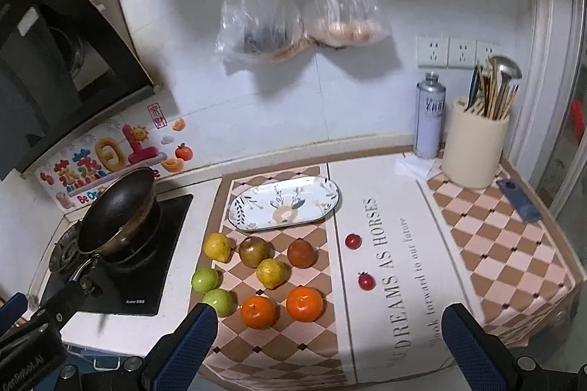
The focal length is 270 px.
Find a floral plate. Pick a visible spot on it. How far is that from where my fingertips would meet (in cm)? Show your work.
Where the fingertips would meet: at (331, 302), depth ≈ 12.9 cm
Floral plate: at (303, 200), depth ≈ 66.3 cm
Ahead = object depth − fingertip depth = 66.3 − 12.9 = 53.4 cm
Right of the fingertips ≈ -6.5 cm
Down from the fingertips ≈ -10.4 cm
Distance = √(ahead² + right² + down²) = √(53.4² + (-6.5)² + (-10.4)²) = 54.8 cm
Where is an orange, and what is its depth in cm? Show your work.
Position in the image: (305, 302)
Edge pixels: (286, 304), (323, 304)
Size in the image = 323 − 286 = 37 px
Physical size ≈ 6.5 cm
Depth = focal length × physical size ÷ size in the image = 270 × 6.5 ÷ 37 = 47.4 cm
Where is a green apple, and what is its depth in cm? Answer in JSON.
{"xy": [217, 298], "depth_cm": 47.1}
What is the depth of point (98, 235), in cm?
58.3
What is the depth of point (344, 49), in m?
0.557
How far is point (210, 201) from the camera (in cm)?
72.5
